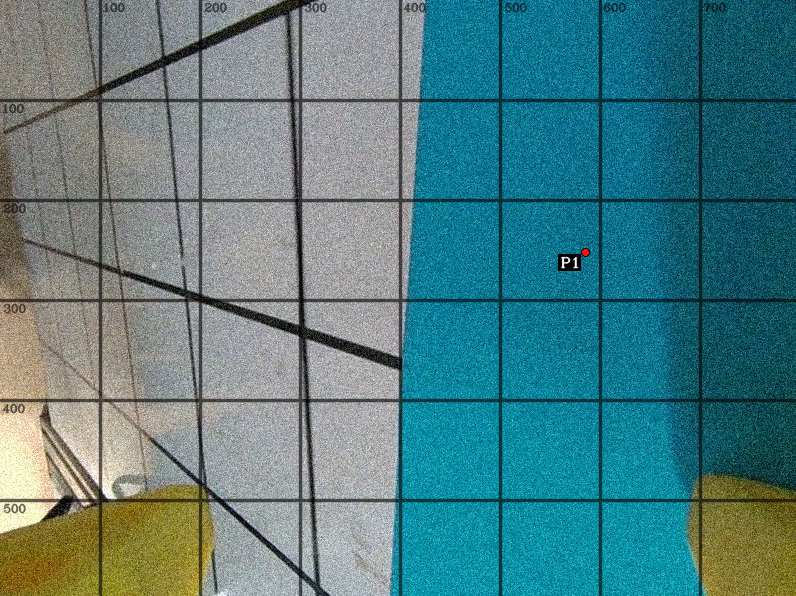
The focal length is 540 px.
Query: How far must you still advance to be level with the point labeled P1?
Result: About 2.9 centimetres.
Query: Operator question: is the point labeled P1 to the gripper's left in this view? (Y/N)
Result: N
